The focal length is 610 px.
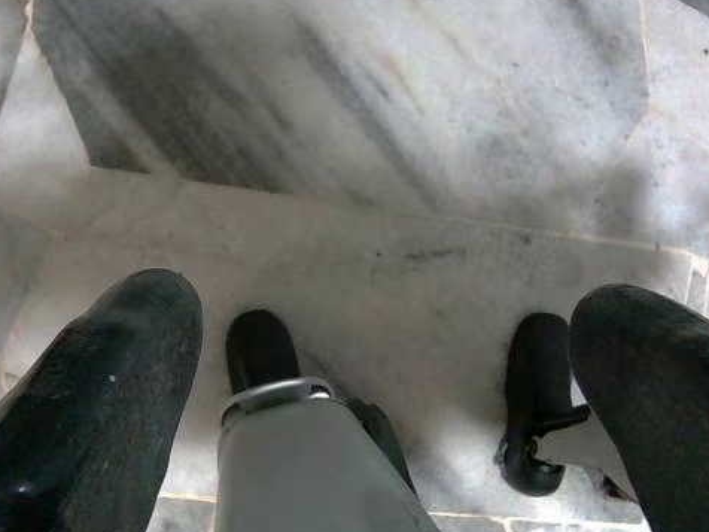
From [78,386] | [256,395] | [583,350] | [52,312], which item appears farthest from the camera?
[52,312]

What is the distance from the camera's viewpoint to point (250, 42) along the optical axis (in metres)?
0.642

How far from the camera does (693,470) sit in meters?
0.071

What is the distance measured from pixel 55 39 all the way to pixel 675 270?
72.8 cm

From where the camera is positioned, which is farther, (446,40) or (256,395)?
(446,40)

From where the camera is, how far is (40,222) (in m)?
0.615

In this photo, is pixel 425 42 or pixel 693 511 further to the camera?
pixel 425 42

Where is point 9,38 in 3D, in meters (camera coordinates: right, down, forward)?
(-0.351, -0.232, 0.608)

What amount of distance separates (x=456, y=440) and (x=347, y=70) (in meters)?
0.417

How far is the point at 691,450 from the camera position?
71mm

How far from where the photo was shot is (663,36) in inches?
27.99

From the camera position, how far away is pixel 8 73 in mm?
609

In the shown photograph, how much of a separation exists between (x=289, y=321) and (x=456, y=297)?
0.183 metres

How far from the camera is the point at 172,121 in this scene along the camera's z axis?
0.632 m

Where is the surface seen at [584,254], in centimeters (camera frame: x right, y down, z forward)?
(26.2, -1.4, 69.3)

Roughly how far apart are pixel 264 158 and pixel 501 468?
0.422m

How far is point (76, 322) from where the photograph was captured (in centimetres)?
7.7

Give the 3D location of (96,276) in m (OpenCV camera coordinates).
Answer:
(-0.264, 0.010, 0.620)

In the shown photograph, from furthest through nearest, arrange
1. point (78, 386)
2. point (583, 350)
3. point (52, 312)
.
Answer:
point (52, 312) > point (583, 350) > point (78, 386)

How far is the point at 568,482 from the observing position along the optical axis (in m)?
0.685

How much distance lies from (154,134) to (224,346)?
232 mm

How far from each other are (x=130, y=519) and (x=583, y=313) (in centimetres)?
7.3
